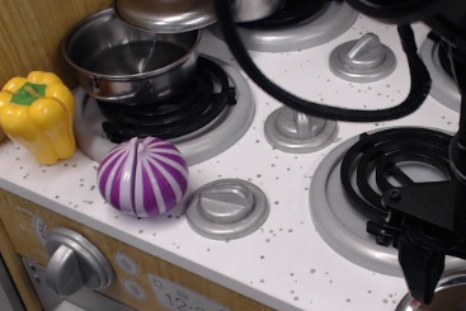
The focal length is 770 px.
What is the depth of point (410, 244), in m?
0.363
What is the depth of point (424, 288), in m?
0.386
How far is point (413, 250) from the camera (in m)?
0.364
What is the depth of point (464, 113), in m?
0.300
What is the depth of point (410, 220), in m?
0.367
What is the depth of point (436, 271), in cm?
39.7
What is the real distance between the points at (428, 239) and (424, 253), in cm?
0.9
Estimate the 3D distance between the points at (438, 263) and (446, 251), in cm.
2.9
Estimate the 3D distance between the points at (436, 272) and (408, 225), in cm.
4.4
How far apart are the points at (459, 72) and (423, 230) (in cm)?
9.1
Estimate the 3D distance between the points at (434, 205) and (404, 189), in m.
0.017
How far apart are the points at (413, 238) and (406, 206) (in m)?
0.017
